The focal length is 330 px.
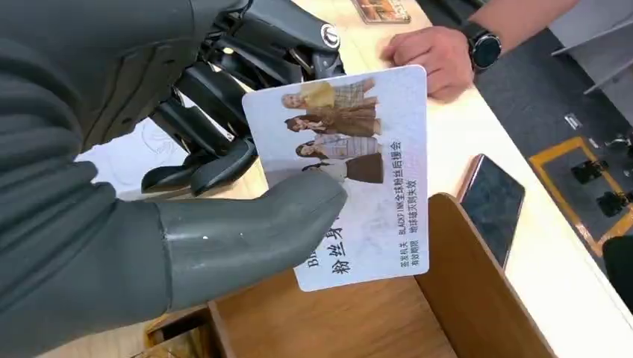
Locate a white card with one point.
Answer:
(358, 174)

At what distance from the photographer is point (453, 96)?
17.54 inches

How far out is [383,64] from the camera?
1.433 ft
